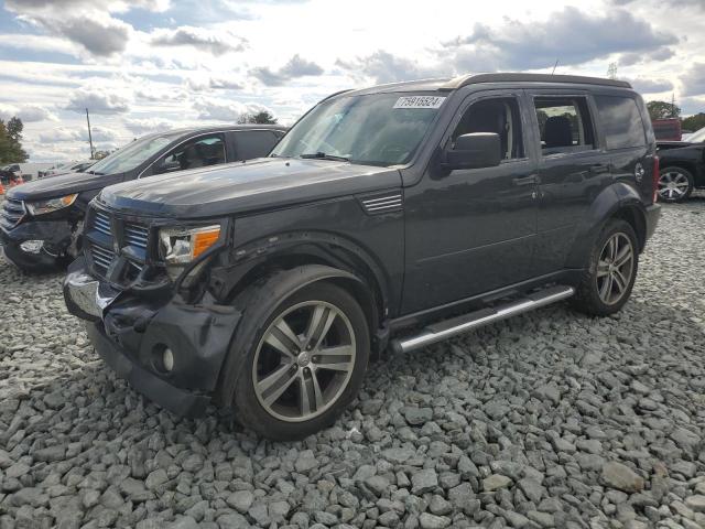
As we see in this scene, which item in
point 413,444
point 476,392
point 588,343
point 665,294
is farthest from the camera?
point 665,294

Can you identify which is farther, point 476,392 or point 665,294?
point 665,294

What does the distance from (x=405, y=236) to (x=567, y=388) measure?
149 centimetres

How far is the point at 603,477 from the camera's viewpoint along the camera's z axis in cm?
270

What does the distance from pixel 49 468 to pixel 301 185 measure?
193 centimetres

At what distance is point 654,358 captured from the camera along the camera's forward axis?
4.09 metres

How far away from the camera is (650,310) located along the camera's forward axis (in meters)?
5.16

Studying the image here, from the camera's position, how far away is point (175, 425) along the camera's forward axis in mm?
3188

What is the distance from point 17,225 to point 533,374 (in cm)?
597

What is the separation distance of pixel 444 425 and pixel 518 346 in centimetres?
141

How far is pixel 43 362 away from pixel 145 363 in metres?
1.76

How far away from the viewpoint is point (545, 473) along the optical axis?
2746mm

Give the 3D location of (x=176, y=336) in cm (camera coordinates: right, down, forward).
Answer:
(-84, 34, 265)

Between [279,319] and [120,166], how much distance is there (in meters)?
5.11

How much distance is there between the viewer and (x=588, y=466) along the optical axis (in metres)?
2.79

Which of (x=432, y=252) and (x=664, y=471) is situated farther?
(x=432, y=252)

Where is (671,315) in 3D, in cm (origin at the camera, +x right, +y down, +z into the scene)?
(287, 46, 500)

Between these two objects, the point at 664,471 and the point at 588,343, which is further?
the point at 588,343

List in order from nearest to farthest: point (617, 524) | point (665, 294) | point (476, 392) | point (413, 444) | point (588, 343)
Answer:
point (617, 524)
point (413, 444)
point (476, 392)
point (588, 343)
point (665, 294)

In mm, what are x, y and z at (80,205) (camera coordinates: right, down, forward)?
(-3199, -694, 6543)

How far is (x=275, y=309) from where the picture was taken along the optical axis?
2.75 m

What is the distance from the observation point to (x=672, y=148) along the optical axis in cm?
1218

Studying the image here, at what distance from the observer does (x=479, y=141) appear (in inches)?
129
